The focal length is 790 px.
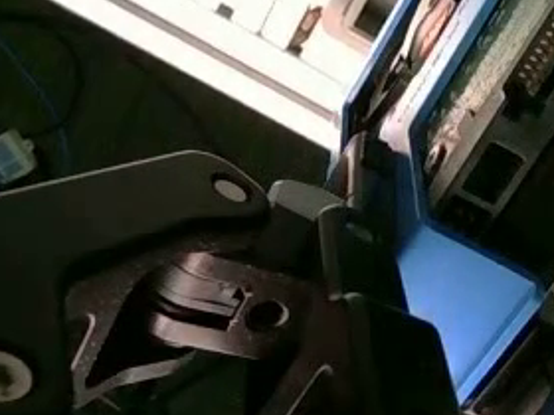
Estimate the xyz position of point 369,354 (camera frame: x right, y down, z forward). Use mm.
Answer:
(10, 17, 86)

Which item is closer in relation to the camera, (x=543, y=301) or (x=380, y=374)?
(x=380, y=374)

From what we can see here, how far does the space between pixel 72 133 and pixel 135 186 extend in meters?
1.327

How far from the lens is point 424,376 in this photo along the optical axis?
0.286 ft

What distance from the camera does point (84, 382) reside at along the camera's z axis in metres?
0.099

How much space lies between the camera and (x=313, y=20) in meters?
0.417

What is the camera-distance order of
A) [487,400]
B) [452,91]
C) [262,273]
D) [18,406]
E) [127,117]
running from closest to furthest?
1. [18,406]
2. [262,273]
3. [487,400]
4. [452,91]
5. [127,117]

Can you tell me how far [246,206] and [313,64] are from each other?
1.064 feet

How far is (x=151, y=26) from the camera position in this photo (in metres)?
0.426

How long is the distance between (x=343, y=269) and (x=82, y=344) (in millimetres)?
34

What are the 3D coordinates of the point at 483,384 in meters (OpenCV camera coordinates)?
(0.036, 0.031, 0.131)

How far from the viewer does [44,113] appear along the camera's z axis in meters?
1.375

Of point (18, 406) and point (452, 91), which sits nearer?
point (18, 406)

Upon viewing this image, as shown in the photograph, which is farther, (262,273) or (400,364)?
(262,273)

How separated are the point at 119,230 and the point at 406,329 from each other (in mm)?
36

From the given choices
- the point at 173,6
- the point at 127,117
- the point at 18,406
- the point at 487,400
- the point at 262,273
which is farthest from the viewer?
the point at 127,117

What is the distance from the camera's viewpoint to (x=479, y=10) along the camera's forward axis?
0.154 m

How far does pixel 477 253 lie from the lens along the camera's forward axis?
121mm

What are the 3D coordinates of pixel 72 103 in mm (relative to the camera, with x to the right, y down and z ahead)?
(-335, -169, 1363)

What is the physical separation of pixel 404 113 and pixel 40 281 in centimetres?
10.7

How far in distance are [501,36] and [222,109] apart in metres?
1.205

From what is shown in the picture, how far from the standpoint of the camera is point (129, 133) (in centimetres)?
137.1

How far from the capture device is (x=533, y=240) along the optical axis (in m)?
0.124
